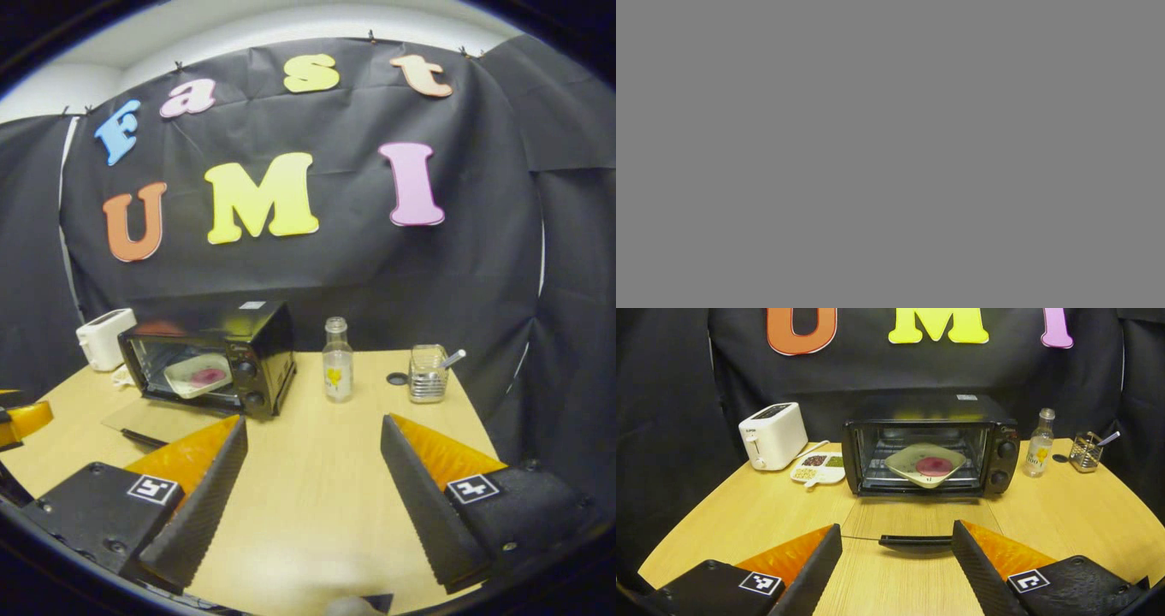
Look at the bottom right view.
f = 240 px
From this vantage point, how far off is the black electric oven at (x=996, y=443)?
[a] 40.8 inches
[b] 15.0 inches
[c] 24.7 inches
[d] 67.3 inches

b

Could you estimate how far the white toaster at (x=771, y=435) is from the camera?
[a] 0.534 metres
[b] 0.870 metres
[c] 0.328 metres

a

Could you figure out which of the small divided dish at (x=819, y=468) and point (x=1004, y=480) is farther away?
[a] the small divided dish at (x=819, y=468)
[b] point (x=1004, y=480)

a

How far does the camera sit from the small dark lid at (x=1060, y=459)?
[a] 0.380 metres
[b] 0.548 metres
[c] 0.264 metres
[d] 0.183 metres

b

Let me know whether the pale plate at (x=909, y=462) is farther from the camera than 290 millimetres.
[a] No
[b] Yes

b

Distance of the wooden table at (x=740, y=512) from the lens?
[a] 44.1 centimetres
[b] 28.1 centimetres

a

